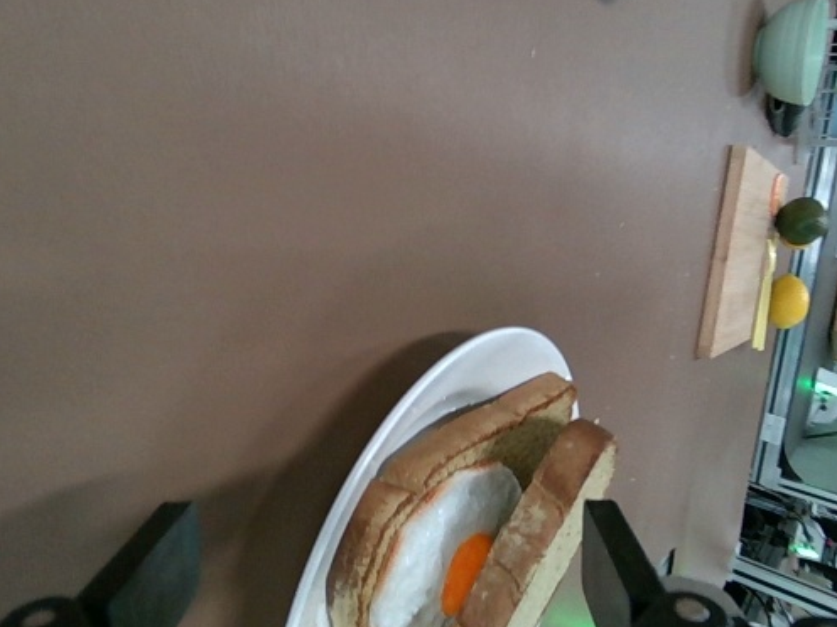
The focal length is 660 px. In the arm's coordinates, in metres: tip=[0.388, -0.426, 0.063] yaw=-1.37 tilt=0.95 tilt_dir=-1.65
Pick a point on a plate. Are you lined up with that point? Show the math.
Plate: at (444, 412)
Going straight down, the gripper lands at: (219, 427)
Error right in the picture ≈ 0.104 m
Error up in the picture ≈ -0.042 m (measured parallel to the ground, though from here the point appears above the landing spot)
Picture right, in the arm's axes = (cos(yaw), sin(yaw)) = (cos(-1.37), sin(-1.37)) = (0.199, -0.980)
Picture up, in the arm's axes = (-sin(yaw), cos(yaw)) = (0.980, 0.199)
Move = error right * picture right + error up * picture up = 0.104 * (0.199, -0.980) + (-0.042) * (0.980, 0.199) = (-0.020, -0.110) m
New position = tip + move = (0.388, -0.426) + (-0.020, -0.110) = (0.368, -0.536) m
Length of the move = sqrt((-0.020)^2 + (-0.110)^2) = 0.112 m
Lined up (within 0.02 m)? 0.112 >= 0.02, so no
